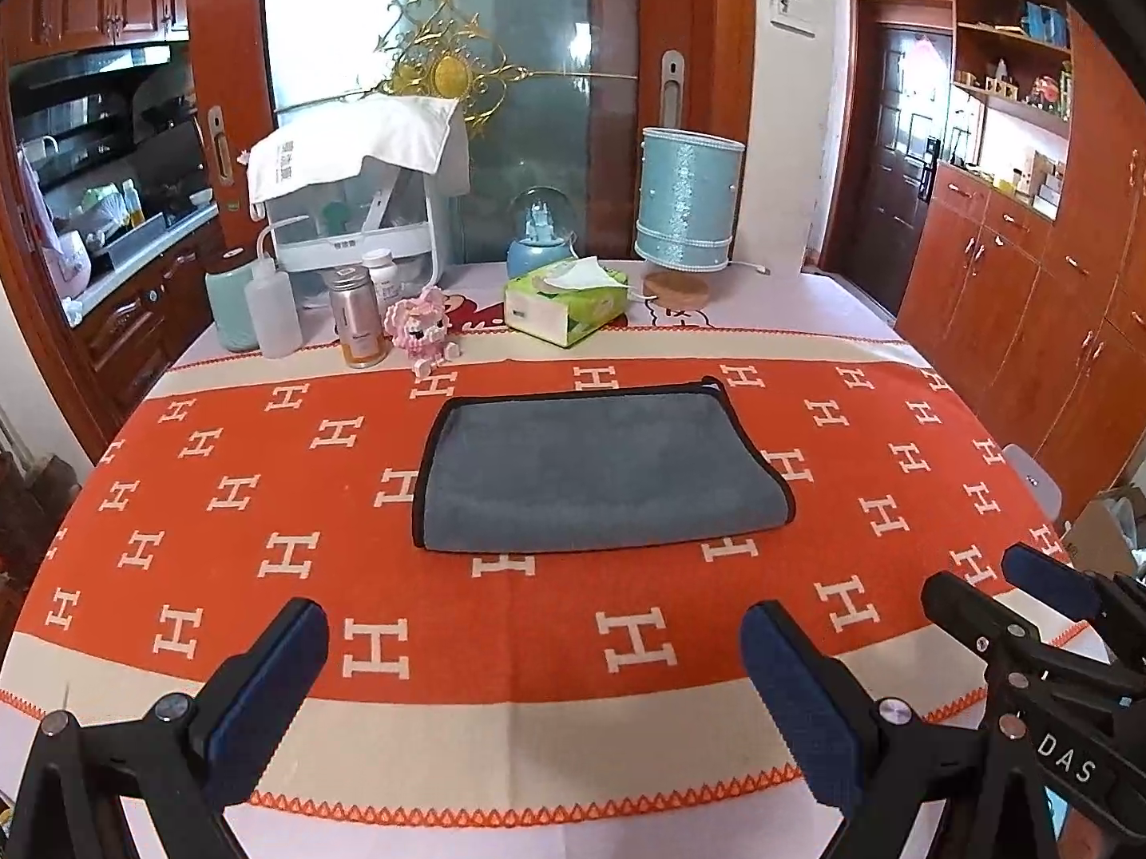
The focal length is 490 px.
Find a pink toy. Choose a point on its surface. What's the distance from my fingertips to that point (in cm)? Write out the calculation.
Where the fingertips would meet: at (528, 592), depth ≈ 13.1 cm
Pink toy: at (414, 321), depth ≈ 49.8 cm
Forward = object depth - fingertip depth = 49.8 - 13.1 = 36.7 cm
Right of the fingertips ≈ -12.2 cm
Down from the fingertips ≈ -18.7 cm
Total distance = √(forward² + right² + down²) = √(36.7² + (-12.2)² + (-18.7)²) = 43.0 cm
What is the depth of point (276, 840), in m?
0.202
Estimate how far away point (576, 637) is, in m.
0.310
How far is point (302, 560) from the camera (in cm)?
35.5
